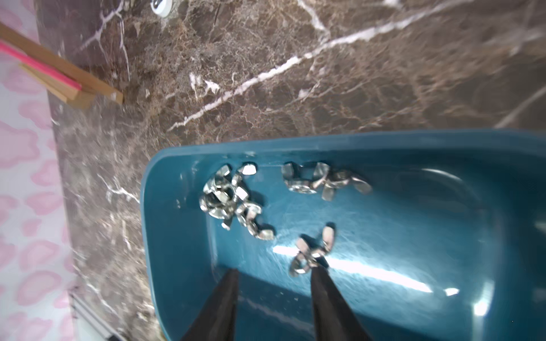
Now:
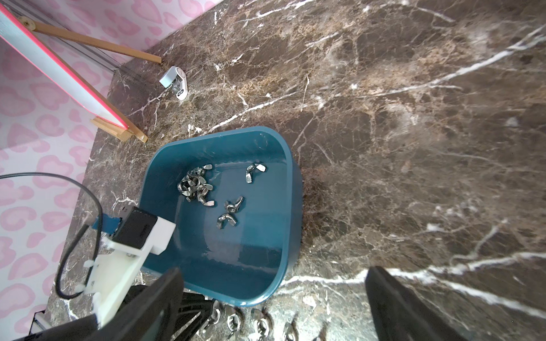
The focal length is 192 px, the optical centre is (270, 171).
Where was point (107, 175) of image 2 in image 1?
[84, 150]
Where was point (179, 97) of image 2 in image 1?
[158, 11]
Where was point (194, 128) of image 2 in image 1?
[204, 82]
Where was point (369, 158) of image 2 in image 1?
out of view
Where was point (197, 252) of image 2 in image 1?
[252, 301]
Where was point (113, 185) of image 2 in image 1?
[97, 166]
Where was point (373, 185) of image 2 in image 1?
out of view
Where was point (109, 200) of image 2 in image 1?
[99, 186]
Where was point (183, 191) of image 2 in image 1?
[211, 210]
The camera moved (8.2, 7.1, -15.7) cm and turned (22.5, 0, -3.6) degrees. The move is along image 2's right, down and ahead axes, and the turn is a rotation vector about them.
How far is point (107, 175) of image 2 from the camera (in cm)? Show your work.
Match in image 1: (84, 150)
Lens distortion: small
Corrected for the turn = (84, 150) rotated by (-22.5, 0, 3.6) degrees = (79, 215)
Parallax in y = 215 − 175 = 40 px
Pixels from centre = 215 − 171 = 44 px
Depth = (focal length × move down − pixels from centre × move ahead) / parallax = (192 × 7.1 − 44 × (-15.7)) / 40 = (1363.2 − (-690.8)) / 40 = 2054 / 40 = 51.4 cm
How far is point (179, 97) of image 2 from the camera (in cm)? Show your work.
Match in image 1: (158, 11)
Lens distortion: small, but non-square pixels can throw off triangulation
Depth ≈ 41.0 cm
